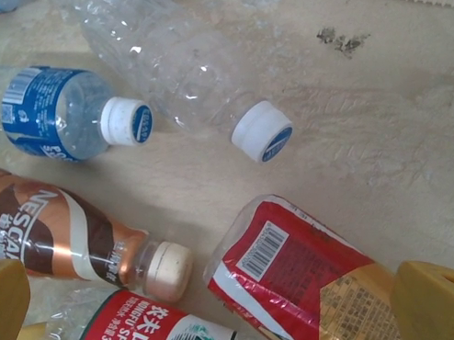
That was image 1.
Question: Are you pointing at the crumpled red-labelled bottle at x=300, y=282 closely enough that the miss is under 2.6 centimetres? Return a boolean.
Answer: False

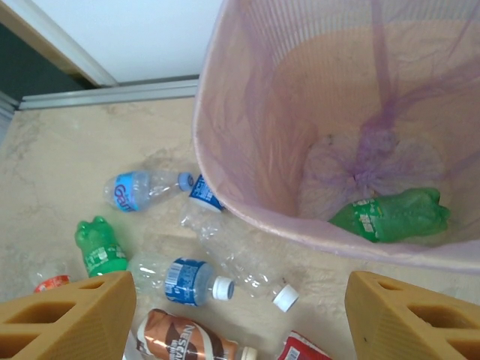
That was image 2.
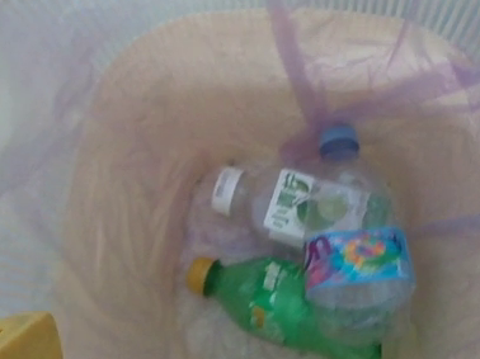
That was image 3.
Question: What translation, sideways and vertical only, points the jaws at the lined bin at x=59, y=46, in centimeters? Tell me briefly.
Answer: About 10.4 centimetres to the left and 1.2 centimetres up.

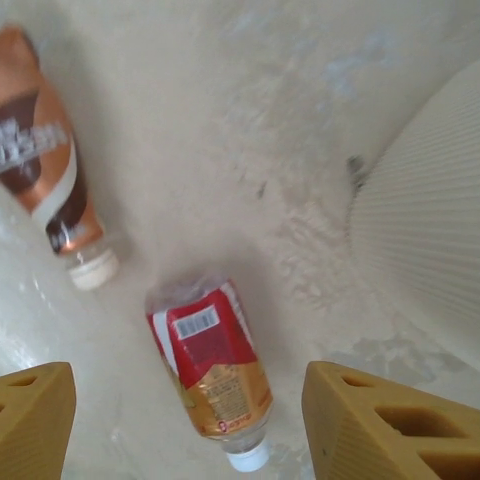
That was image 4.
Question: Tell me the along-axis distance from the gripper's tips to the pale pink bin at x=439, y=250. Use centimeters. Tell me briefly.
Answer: Around 9.8 centimetres to go.

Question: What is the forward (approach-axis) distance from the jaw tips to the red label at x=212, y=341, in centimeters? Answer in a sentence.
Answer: It's 10.9 centimetres.

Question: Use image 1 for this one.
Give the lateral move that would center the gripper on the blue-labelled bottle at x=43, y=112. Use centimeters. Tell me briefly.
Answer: Maybe 10.2 centimetres to the left.

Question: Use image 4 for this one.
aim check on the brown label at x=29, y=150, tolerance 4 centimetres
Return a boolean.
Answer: False

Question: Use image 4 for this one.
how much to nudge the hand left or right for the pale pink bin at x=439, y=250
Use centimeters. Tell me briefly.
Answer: 12.0 centimetres to the right, approximately.

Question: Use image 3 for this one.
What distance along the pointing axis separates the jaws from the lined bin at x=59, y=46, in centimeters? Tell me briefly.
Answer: Approximately 16.6 centimetres.

